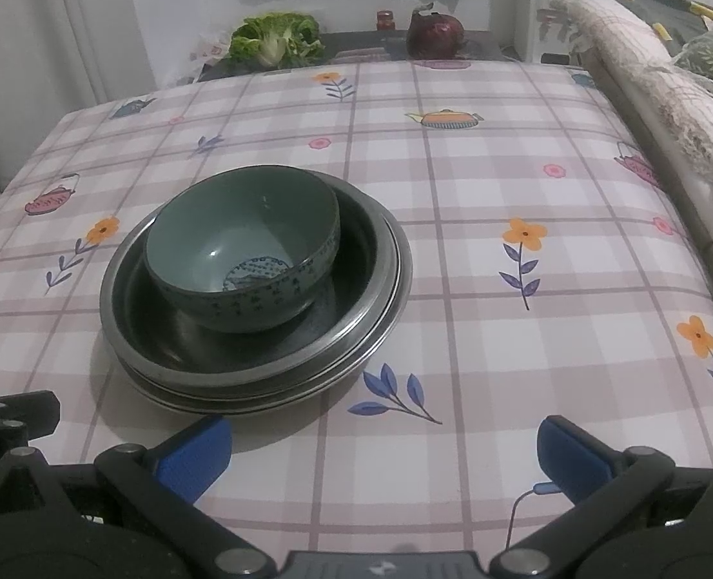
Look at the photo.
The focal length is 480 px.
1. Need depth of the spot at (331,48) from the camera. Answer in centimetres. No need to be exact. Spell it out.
Eighty-four centimetres
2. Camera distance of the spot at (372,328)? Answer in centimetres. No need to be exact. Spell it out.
Twenty-four centimetres
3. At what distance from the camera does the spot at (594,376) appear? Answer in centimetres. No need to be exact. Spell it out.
Twenty-five centimetres
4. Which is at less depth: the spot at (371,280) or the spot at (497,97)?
The spot at (371,280)
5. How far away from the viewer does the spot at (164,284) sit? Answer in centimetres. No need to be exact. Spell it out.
Twenty-three centimetres
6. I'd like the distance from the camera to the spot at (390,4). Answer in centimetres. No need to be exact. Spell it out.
One hundred ninety-two centimetres
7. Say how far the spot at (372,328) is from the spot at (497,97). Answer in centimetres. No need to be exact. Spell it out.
Forty centimetres
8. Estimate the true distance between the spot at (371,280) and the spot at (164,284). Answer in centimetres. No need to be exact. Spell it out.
Eleven centimetres
